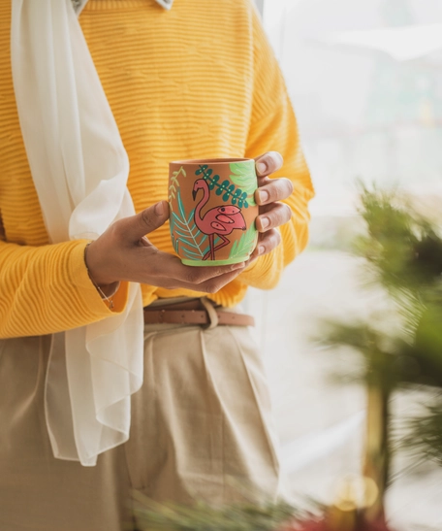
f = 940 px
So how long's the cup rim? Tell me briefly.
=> My estimate is 88 mm.
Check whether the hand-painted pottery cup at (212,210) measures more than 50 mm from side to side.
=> Yep
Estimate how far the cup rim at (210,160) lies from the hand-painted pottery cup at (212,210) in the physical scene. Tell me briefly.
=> About 63 mm, straight-line.
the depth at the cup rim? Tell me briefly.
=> Estimated at 988 mm.
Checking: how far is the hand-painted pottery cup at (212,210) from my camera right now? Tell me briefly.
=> About 954 mm from the camera.
